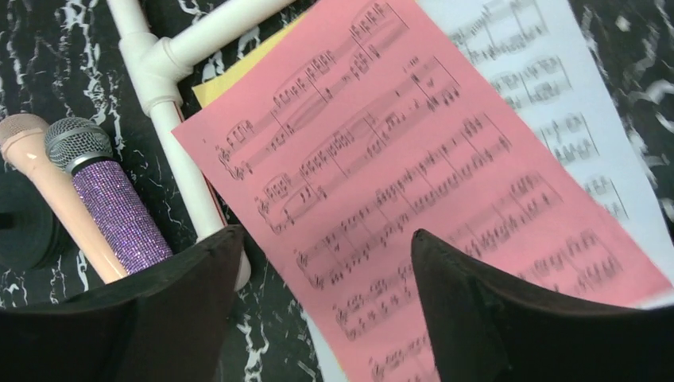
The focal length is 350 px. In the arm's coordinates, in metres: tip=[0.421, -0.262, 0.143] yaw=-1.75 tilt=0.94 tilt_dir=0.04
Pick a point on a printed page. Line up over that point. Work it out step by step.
Printed page: at (361, 145)
Going straight down, the gripper lands at: (369, 222)
Error right in the image: about -0.007 m
Error up in the image: about 0.059 m
Image right, in the arm's axes = (cos(yaw), sin(yaw)) = (cos(-1.75), sin(-1.75)) = (-0.178, -0.984)
Image up, in the arm's axes = (-sin(yaw), cos(yaw)) = (0.984, -0.178)
Move = error right * image right + error up * image up = -0.007 * (-0.178, -0.984) + 0.059 * (0.984, -0.178) = (0.059, -0.004) m
Goal = tip + move = (0.421, -0.262) + (0.059, -0.004) = (0.480, -0.266) m
Distance to move = sqrt(0.059^2 + (-0.004)^2) = 0.059 m
Lined up before moving (within 0.02 m)? 0.059 >= 0.02, so no
